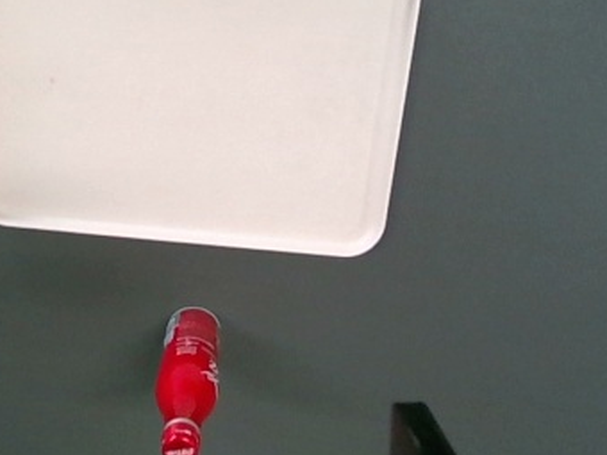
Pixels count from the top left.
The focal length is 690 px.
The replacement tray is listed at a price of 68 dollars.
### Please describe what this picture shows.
The picture shows a red bottle near a pale tray on a dark grey surface, with a dark object partly visible at the bottom edge.

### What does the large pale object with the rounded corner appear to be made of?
It appears to be made of plastic.

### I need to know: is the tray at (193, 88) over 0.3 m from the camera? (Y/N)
Y

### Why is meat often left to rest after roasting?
Resting allows the meat to retain more of its juices when it is carved.

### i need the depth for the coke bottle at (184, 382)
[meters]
About 0.553 m

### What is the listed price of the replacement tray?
68 dollars

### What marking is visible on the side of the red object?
White lettering

